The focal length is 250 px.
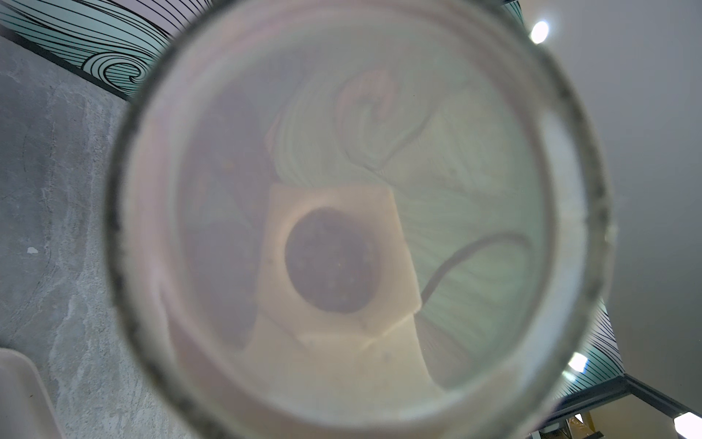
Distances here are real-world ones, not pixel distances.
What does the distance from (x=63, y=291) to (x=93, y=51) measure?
1.236ft

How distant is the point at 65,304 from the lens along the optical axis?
0.27 metres

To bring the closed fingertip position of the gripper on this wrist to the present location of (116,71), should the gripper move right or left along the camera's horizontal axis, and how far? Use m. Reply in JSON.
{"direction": "left", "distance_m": 0.422}

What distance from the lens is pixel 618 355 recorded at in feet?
2.28

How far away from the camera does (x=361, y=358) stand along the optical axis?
19.4 cm

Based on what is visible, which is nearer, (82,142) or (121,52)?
(82,142)

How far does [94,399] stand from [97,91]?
1.434 ft

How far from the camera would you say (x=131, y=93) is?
514 millimetres

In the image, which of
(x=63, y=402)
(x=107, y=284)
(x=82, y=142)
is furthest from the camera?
(x=82, y=142)

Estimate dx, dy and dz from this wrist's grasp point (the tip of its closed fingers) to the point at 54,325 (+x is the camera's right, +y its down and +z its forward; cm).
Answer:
(-30.2, 4.5, 16.1)

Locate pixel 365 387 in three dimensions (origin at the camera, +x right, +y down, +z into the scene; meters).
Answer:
(0.015, 0.113, 0.186)

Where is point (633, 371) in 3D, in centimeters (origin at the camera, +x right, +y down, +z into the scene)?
(81.7, 38.4, 69.9)

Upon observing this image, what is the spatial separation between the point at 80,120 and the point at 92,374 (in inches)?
13.15

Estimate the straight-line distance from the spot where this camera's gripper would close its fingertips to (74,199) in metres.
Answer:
0.42

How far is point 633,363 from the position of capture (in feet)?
2.28

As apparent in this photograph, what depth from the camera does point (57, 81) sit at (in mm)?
350

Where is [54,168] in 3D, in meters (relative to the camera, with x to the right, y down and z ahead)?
(-0.364, -0.068, 0.307)

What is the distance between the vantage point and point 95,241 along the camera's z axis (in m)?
0.33

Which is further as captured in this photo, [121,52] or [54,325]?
[121,52]

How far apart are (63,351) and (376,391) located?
324mm

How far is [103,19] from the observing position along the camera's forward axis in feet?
1.21

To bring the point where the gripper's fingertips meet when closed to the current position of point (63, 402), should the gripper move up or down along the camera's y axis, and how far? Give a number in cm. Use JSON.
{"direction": "down", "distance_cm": 11.1}

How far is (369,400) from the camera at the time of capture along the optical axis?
0.18 metres

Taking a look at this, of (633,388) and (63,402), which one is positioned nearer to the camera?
(63,402)

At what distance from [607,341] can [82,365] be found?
1.12 metres

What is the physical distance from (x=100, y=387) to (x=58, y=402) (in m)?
0.04

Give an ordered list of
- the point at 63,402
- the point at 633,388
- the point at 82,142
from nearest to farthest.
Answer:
the point at 63,402 < the point at 82,142 < the point at 633,388
